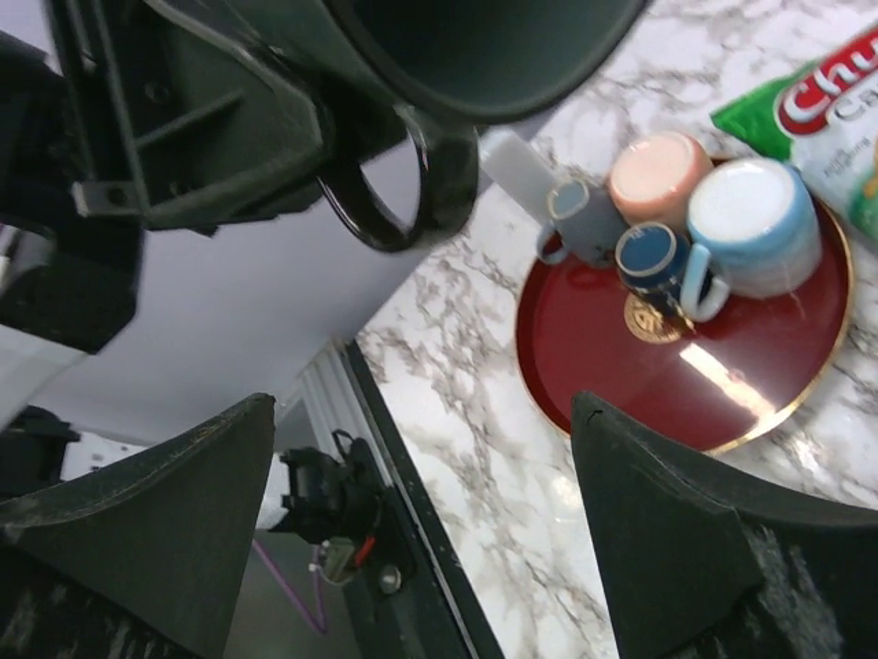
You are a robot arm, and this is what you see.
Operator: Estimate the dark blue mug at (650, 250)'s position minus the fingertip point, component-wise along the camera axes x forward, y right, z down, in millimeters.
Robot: [302, 181, -88]
